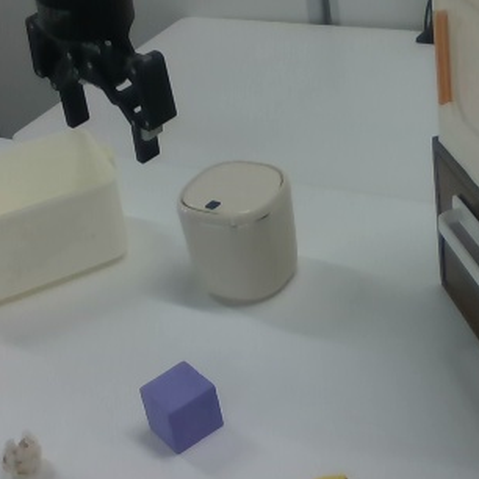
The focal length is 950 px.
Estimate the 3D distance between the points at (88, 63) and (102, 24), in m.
0.043
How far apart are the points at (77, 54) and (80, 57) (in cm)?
0.4
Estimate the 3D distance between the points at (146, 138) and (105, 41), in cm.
9.0
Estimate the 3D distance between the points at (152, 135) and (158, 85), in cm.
5.4
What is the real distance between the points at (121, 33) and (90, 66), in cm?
4.0
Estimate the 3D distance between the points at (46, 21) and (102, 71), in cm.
5.9
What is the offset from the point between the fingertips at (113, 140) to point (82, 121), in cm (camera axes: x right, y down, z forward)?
-3.3, -1.9, 2.3
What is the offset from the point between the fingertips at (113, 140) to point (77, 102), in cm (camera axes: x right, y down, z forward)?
-3.4, -3.5, 0.9
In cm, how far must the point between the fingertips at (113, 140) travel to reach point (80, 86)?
5.7
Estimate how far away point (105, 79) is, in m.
0.771
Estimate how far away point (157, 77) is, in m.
0.759
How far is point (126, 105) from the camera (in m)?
0.779
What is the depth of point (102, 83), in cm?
77.5
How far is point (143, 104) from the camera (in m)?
0.762
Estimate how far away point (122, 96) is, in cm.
77.7
